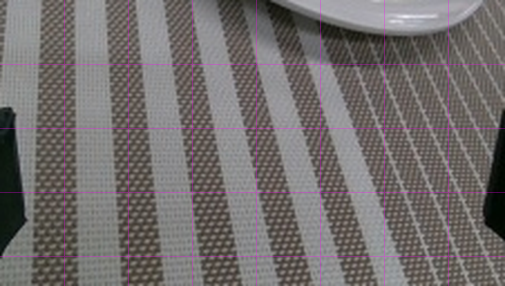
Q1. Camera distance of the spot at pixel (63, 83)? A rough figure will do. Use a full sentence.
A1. The photo places the spot at pixel (63, 83) at a depth of 150 mm.

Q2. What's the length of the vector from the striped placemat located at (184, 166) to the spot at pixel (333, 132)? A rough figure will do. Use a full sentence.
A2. The distance of the striped placemat located at (184, 166) from the spot at pixel (333, 132) is about 60 mm.

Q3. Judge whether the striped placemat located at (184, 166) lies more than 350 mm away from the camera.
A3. No

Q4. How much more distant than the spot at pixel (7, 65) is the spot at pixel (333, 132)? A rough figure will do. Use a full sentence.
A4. From the camera, the spot at pixel (333, 132) is more distant than the spot at pixel (7, 65) by 37 mm.

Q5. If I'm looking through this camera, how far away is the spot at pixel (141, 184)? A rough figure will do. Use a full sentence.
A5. The spot at pixel (141, 184) appears at a camera distance of 144 mm.

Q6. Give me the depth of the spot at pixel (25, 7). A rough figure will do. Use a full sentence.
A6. In this image, the depth of the spot at pixel (25, 7) is roughly 158 mm.

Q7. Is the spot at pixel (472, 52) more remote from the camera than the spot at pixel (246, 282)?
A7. Yes

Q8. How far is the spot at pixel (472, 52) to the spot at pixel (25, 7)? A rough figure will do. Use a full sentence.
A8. As the crow flies, the spot at pixel (472, 52) to the spot at pixel (25, 7) is 203 mm.

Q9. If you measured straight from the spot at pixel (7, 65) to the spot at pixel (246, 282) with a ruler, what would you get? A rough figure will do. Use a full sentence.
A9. The segment joining the spot at pixel (7, 65) and the spot at pixel (246, 282) has a length of 99 mm.

